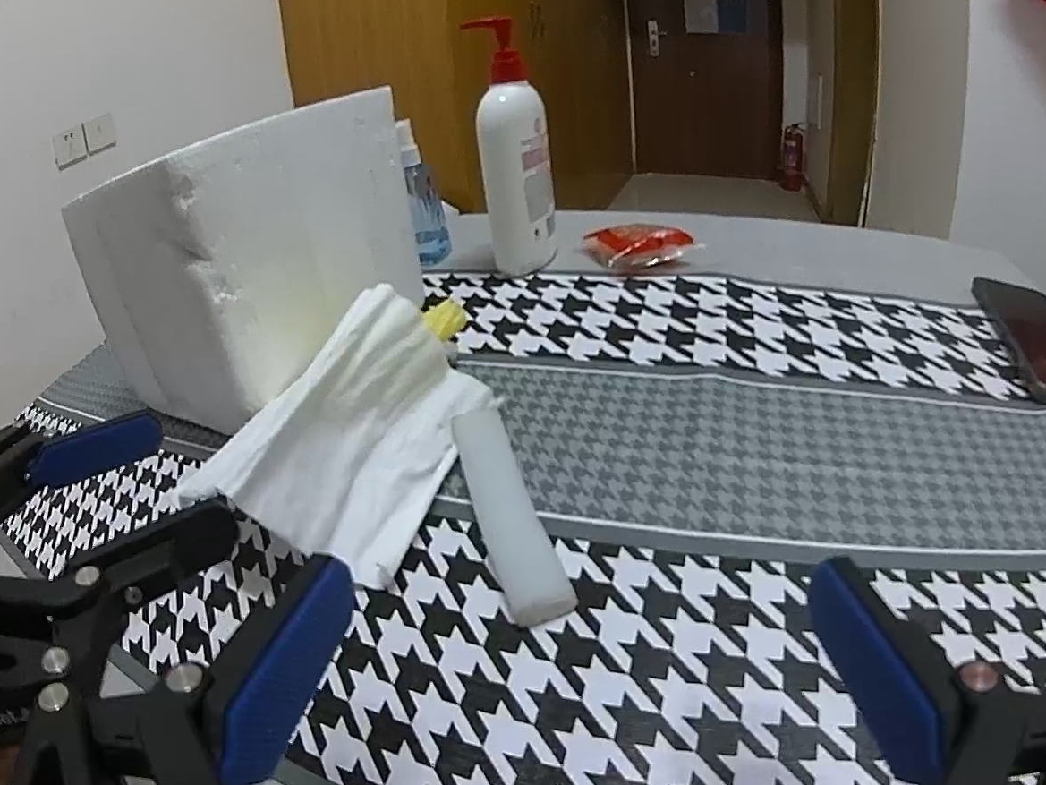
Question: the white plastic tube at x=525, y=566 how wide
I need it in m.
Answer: About 0.022 metres, judging by the image.

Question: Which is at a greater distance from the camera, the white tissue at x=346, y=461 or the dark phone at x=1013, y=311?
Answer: The dark phone is further away.

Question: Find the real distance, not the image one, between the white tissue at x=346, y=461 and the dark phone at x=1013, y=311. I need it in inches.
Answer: Close to 16.8 inches.

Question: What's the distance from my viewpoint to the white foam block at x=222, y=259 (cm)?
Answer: Looks like 20.8 centimetres.

